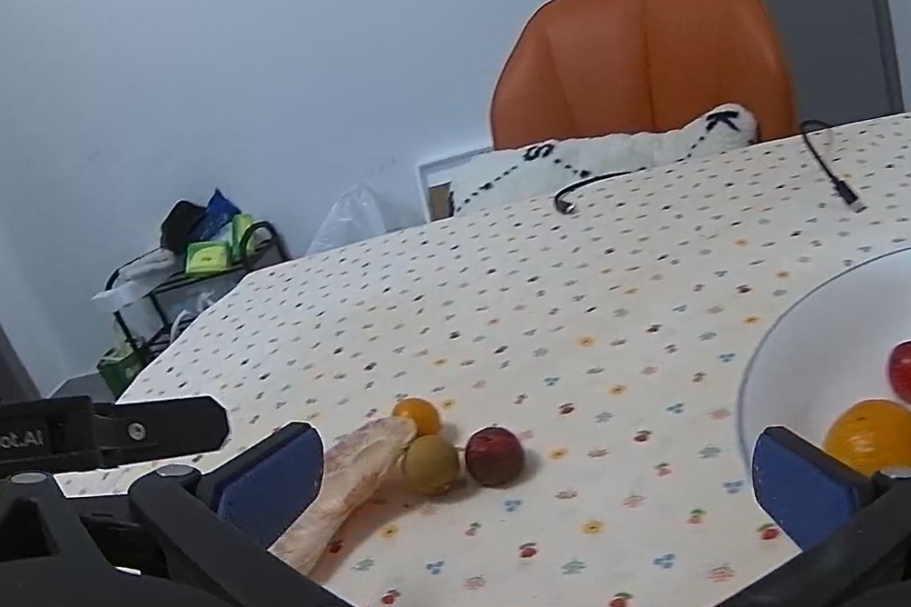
the dark red fruit at pixel column 492, row 453 depth (from camera) - 27 centimeters.
